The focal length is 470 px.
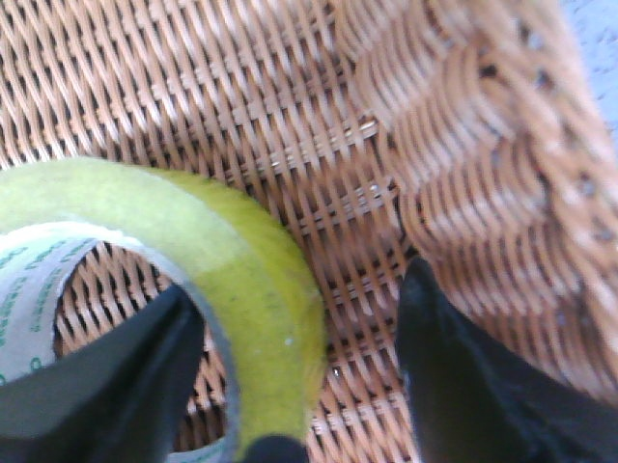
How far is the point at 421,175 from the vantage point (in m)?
0.13

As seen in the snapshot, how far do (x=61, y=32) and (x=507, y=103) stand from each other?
158 millimetres

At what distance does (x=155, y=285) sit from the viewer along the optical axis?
0.16m

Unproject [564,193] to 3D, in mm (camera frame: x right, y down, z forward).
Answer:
(52, -3, 97)

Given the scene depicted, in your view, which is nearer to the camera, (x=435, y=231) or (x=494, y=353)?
(x=494, y=353)

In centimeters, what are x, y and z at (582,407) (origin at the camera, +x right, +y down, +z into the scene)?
(3.9, 2.8, 6.8)

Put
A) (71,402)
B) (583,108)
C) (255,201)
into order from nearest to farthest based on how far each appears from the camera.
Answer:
(71,402)
(583,108)
(255,201)

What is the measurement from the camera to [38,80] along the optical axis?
0.18 meters

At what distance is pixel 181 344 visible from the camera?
0.324 feet

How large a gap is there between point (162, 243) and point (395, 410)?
9.4cm

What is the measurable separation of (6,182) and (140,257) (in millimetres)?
55

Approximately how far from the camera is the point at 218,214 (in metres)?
0.11

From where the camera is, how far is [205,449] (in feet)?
0.48

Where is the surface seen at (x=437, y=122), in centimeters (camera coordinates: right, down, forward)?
(3.3, -2.3, 12.2)

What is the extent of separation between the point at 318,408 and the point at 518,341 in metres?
0.07

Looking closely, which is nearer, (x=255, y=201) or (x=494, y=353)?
(x=494, y=353)

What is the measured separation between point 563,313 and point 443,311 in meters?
0.03

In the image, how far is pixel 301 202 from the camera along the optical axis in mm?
155

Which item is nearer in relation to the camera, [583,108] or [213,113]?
[583,108]

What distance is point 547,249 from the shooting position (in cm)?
10.5

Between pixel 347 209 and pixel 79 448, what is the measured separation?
10.4cm

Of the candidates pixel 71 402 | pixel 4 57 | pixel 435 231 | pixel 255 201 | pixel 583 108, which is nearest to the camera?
pixel 71 402

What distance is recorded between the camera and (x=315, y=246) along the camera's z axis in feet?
0.51
